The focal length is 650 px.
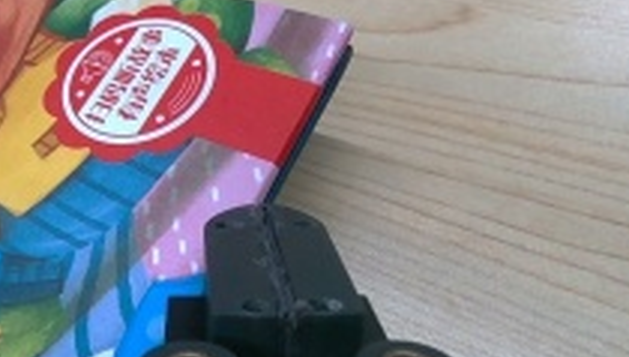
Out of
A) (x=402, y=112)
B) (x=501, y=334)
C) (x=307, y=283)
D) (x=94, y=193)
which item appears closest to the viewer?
(x=307, y=283)

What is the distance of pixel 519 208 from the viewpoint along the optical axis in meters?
0.14

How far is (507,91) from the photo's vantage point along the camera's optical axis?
0.15 meters

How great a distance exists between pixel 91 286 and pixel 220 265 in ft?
0.07

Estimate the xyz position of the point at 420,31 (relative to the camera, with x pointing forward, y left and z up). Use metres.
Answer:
(0.163, -0.024, 0.034)

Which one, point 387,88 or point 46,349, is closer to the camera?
point 46,349

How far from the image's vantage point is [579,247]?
0.430 ft

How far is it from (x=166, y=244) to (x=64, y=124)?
0.107ft

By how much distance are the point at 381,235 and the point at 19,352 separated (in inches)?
2.95

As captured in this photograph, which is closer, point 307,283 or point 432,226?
point 307,283

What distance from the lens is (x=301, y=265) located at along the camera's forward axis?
0.08m

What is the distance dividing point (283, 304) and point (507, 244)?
0.227 feet

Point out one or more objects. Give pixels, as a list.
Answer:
- red round seal (151, 79)

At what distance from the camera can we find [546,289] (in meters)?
0.13

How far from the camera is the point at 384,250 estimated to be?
13.3 cm

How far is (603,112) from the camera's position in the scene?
5.77 inches

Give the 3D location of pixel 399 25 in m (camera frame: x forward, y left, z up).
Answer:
(0.164, -0.020, 0.036)

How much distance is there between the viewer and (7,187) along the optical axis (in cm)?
10.1
